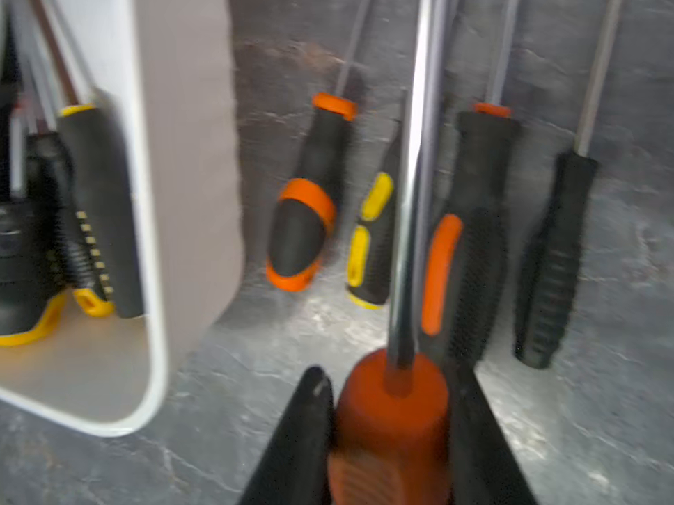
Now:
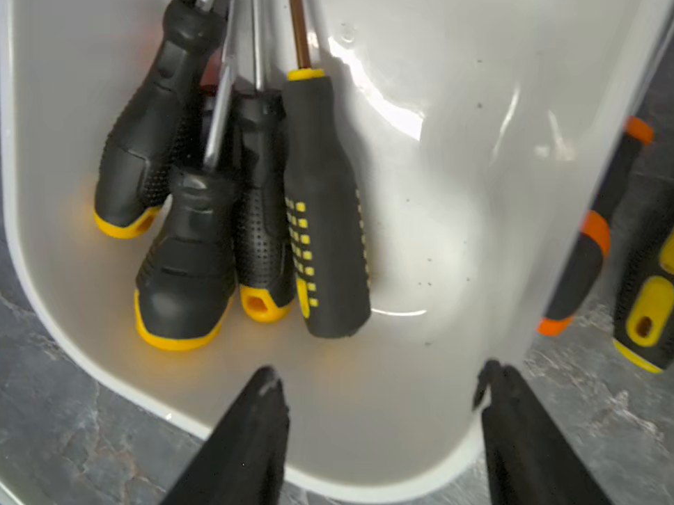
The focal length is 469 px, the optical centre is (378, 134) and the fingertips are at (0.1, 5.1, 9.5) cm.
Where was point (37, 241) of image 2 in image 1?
out of view
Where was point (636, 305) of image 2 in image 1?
[350, 253]
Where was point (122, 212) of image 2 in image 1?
out of view
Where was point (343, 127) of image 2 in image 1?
[120, 146]
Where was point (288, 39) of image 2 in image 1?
[55, 86]
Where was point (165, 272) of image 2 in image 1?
out of view
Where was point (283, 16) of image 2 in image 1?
[48, 69]
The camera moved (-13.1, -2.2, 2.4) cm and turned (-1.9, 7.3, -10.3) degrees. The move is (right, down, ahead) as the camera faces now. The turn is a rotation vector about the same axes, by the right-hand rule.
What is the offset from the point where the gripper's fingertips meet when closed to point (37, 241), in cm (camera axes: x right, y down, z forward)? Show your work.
In image 1: out of view, so can't triangulate
Depth by eye ≈ 15.8 cm
Right of the camera ≈ -11.5 cm
Down from the camera ≈ 3.4 cm
From the fingertips = (right, down, depth) - fingertips = (-11.5, 3.4, 15.8) - (0.1, 5.1, 9.5) = (-11.6, -1.7, 6.3) cm
Between the fingers? no
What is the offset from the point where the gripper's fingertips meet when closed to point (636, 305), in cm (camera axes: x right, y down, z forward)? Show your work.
In image 1: (350, 253)
Lens distortion: small
Corrected for the turn = (350, 253) rotated by (1.9, -7.3, 10.3) degrees = (270, 226)
Shift in x = 270 - 636 = -366 px
Pixels from centre = 270 - 378 = -108 px
Depth = (focal length * move right - pixels from centre * move ahead) / shift = (469 * (-13.1) - (-108) * 2.4) / (-366) = (-6143.9 - (-259.2)) / (-366) = -5884.7 / (-366) = 16.1 cm
Right of the camera ≈ 8.8 cm
Down from the camera ≈ 5.5 cm
From the fingertips = (right, down, depth) - fingertips = (8.8, 5.5, 16.1) - (0.1, 5.1, 9.5) = (8.7, 0.4, 6.6) cm
Between the fingers? no
